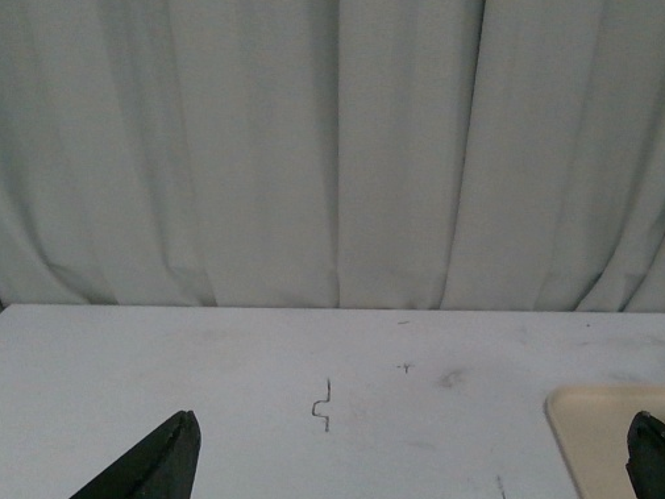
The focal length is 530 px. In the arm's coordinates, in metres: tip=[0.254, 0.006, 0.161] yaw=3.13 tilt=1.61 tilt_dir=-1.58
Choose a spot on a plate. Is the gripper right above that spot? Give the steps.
Plate: pixel (593, 443)
Going straight down, the gripper lands: below the picture
Offset right in the picture ≈ 0.195 m
Offset up in the picture ≈ 0.252 m
Picture right, in the arm's axes = (cos(yaw), sin(yaw)) = (cos(3.13), sin(3.13)) = (-1.000, 0.012)
Picture up, in the arm's axes = (-sin(yaw), cos(yaw)) = (-0.012, -1.000)
Move = offset right × picture right + offset up × picture up = 0.195 × (-1.000, 0.012) + 0.252 × (-0.012, -1.000) = (-0.198, -0.250) m
Goal = tip + move = (0.254, 0.006) + (-0.198, -0.250) = (0.056, -0.244) m
Length of the move = √((-0.198)² + (-0.250)²) = 0.319 m
Lined up (within 0.02 m)? 0.319 ≥ 0.02, so no
